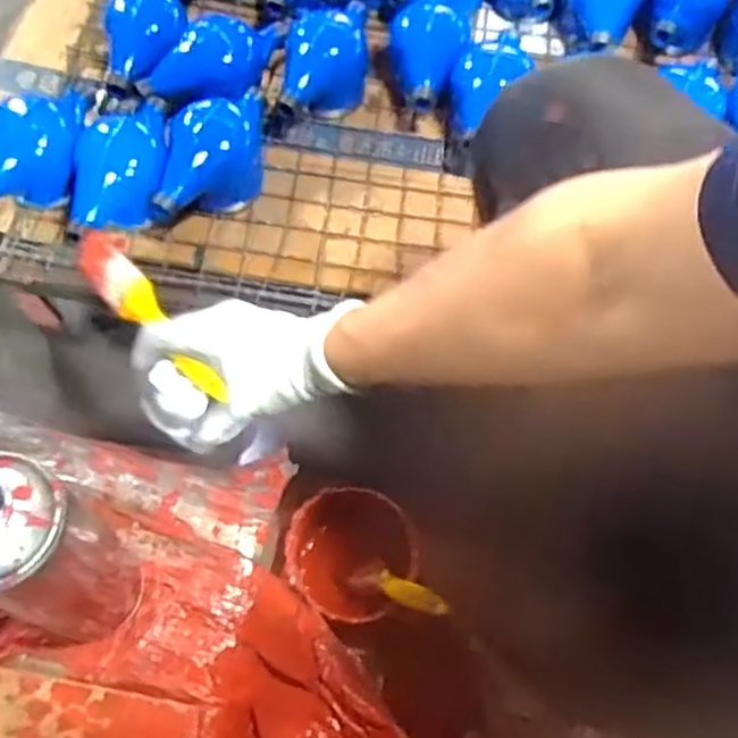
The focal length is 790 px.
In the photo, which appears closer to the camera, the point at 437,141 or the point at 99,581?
the point at 99,581

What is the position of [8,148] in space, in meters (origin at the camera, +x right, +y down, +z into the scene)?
(-0.319, -0.196, 0.699)

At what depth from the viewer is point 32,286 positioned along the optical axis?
0.717 metres

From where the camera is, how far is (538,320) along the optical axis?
1.185ft

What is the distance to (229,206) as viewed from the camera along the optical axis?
742 mm

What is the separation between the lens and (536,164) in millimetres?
420

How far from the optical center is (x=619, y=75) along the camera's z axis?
42.5cm

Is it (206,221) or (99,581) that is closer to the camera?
(99,581)

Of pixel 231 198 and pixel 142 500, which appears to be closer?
pixel 142 500

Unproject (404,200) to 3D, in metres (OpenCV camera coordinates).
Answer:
(0.035, -0.163, 0.764)

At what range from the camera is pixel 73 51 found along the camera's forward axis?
818 millimetres

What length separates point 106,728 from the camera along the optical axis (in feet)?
1.466

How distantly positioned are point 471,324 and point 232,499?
0.751ft

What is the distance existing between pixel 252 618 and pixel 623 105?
361mm

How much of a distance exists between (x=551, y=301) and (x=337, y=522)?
374 millimetres

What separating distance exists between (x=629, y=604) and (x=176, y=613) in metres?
0.461

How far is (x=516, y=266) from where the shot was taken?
14.10 inches

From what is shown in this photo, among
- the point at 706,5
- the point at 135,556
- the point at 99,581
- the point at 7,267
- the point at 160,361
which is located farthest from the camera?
the point at 706,5

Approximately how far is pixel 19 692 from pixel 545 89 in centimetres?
45.2

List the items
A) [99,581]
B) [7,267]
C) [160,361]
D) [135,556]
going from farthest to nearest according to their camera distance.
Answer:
[7,267]
[160,361]
[135,556]
[99,581]

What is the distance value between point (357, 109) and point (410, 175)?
0.102 metres

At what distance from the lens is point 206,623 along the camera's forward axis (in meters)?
0.475

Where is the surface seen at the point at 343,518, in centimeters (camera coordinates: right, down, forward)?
(-2.2, 12.7, 66.9)
